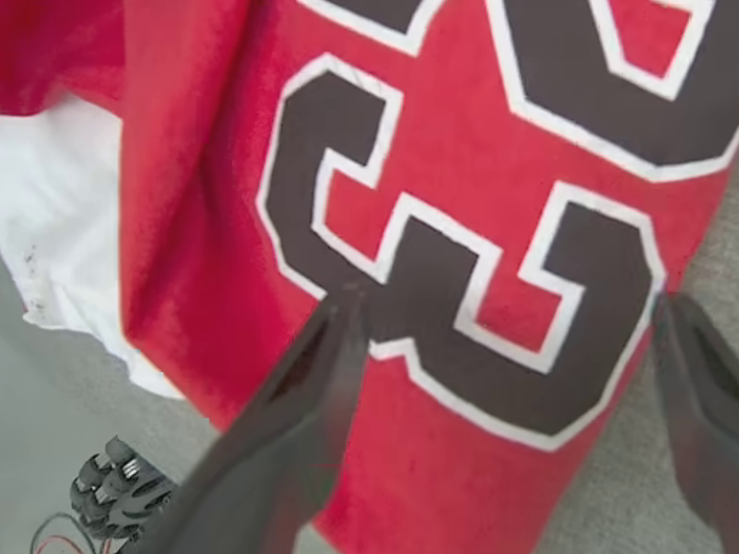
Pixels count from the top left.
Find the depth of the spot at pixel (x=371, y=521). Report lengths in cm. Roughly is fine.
15 cm
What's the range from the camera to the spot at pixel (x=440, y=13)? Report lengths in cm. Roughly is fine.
12 cm
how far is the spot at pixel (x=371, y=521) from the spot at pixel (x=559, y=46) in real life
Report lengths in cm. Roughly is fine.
10 cm
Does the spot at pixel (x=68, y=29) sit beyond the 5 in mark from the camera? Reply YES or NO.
YES
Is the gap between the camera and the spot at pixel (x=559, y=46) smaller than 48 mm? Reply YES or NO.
NO
